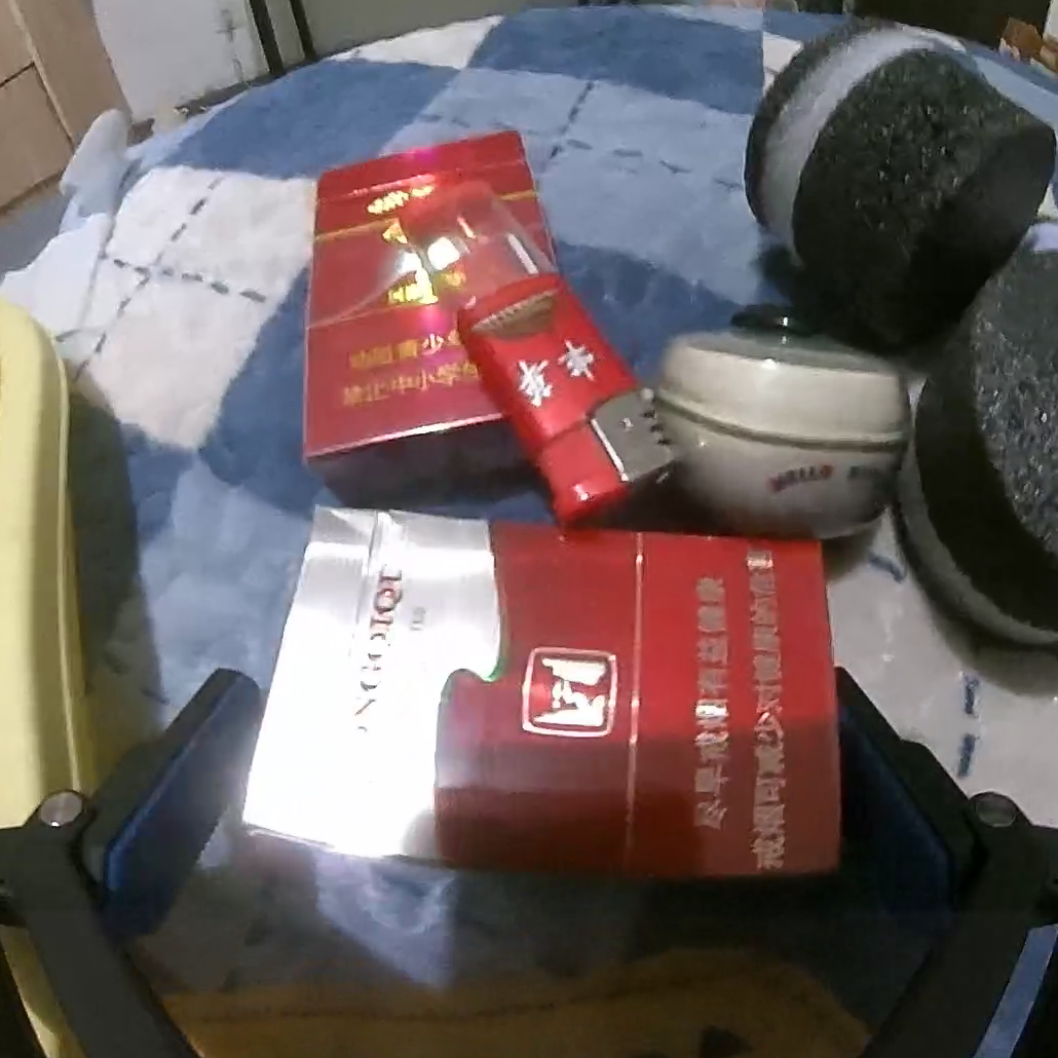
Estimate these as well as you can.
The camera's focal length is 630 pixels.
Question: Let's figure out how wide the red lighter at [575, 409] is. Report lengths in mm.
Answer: My estimate is 22 mm.

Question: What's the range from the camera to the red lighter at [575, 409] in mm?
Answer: Around 102 mm.

